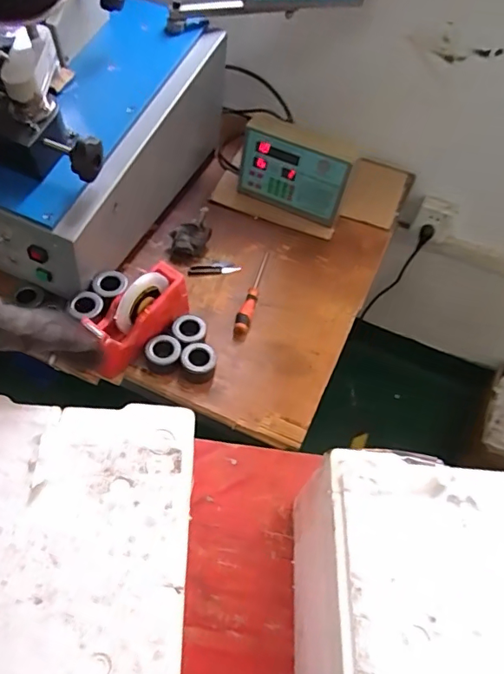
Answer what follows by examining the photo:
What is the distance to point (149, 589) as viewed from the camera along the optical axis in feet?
1.410

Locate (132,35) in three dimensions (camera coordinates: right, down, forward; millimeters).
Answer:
(-225, -543, 944)

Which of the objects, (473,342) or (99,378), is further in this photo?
(473,342)

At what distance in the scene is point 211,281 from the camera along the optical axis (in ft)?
3.199

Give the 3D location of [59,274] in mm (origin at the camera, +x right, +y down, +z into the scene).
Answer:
(-327, -103, 815)

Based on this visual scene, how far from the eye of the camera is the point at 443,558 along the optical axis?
487 millimetres

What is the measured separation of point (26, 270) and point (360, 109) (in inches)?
31.91

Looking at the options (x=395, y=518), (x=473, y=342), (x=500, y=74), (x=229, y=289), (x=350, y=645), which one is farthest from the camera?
(x=473, y=342)

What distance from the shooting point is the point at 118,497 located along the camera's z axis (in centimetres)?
47.4

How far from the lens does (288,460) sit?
72.3cm

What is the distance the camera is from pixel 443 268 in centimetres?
138.9

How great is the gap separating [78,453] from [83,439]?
0.68 inches

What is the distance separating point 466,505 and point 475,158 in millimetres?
910

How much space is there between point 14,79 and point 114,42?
0.276m

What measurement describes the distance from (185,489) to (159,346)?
377mm

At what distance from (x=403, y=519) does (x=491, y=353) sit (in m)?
1.191

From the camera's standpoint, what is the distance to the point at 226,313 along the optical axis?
927 millimetres

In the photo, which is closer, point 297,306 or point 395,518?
point 395,518

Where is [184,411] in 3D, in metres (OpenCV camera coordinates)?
(-0.078, 0.086, 0.545)

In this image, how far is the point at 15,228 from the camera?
2.583ft

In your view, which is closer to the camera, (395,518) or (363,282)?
(395,518)

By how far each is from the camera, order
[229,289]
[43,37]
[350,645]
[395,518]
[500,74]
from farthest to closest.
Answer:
[500,74], [229,289], [43,37], [395,518], [350,645]

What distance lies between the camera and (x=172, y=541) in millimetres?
457
